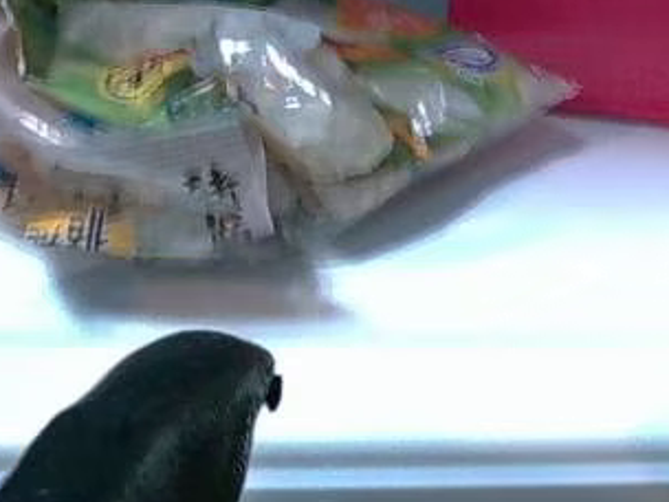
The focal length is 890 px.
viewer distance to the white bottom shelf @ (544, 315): 20.4 cm
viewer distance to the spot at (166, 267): 21.6 cm
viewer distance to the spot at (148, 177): 18.7 cm
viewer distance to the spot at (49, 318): 20.9 cm
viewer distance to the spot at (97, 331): 20.5 cm
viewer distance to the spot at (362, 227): 22.8 cm
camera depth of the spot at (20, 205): 19.4 cm
